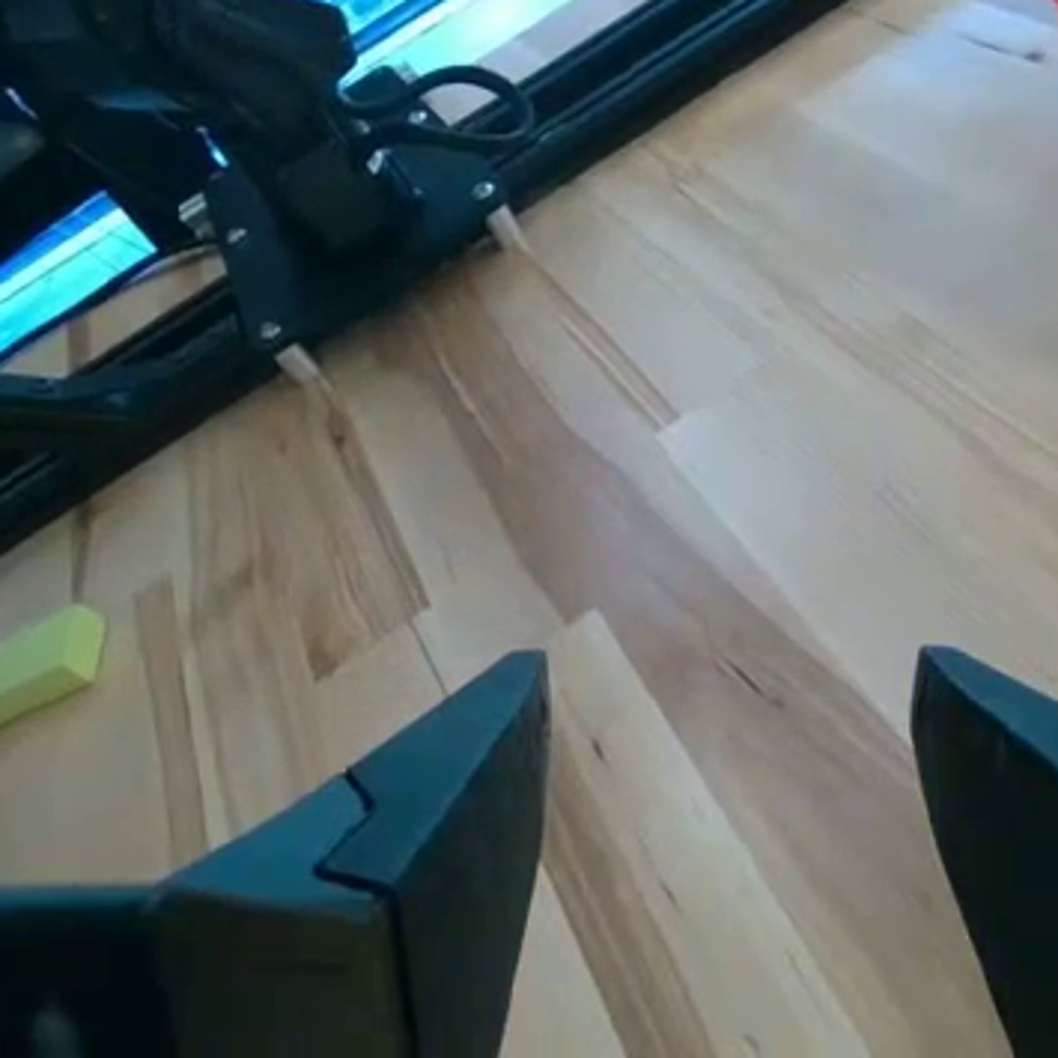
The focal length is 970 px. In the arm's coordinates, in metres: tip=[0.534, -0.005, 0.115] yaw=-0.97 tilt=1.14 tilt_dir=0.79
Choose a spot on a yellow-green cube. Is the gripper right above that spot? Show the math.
Yellow-green cube: pixel (40, 666)
Spot straight below the gripper: (933, 989)
Gap right in the picture ≈ -0.279 m
Gap up in the picture ≈ 0.131 m
Picture right, in the arm's axes = (cos(yaw), sin(yaw)) = (cos(-0.97), sin(-0.97)) = (0.565, -0.825)
Picture up, in the arm's axes = (-sin(yaw), cos(yaw)) = (0.825, 0.565)
Move = gap right * picture right + gap up * picture up = -0.279 * (0.565, -0.825) + 0.131 * (0.825, 0.565) = (-0.050, 0.304) m
Goal = tip + move = (0.534, -0.005) + (-0.050, 0.304) = (0.484, 0.299) m
Length of the move = sqrt((-0.050)^2 + 0.304^2) = 0.308 m
Lined up (within 0.02 m)? 0.308 >= 0.02, so no
